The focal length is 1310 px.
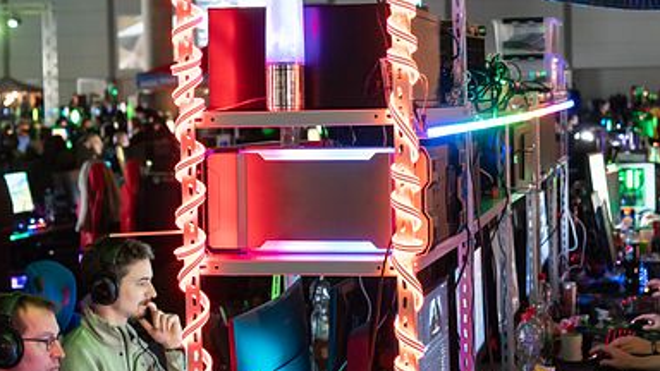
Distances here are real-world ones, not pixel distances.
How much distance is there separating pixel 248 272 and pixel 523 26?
453 cm

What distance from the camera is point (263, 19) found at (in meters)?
2.87

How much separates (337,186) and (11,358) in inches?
43.9

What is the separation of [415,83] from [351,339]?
62cm

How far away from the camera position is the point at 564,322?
5.63 m

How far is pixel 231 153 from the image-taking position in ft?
8.86

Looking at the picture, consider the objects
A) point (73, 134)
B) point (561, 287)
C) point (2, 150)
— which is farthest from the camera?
point (73, 134)

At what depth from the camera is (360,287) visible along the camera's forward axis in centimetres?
339

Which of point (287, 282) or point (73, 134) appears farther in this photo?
point (73, 134)

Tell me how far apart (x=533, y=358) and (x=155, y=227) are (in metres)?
6.05

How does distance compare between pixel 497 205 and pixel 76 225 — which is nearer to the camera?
pixel 497 205

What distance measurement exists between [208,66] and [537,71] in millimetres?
4105

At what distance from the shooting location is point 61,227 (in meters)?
12.0

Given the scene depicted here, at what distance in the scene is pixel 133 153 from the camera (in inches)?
555

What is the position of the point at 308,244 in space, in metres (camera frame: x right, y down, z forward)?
(-0.04, 0.12, 2.75)

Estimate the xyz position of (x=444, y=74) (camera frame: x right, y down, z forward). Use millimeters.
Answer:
(277, -268, 3179)

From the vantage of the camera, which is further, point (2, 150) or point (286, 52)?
point (2, 150)

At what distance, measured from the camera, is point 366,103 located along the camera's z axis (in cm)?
276

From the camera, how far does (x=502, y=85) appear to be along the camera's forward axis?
4.30m

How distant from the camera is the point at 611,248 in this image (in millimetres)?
7727

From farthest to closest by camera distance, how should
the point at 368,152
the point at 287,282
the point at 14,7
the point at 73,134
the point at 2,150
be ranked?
1. the point at 14,7
2. the point at 73,134
3. the point at 2,150
4. the point at 287,282
5. the point at 368,152

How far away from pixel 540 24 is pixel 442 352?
408 cm

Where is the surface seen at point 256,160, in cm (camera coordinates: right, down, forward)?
(-15, -5, 274)
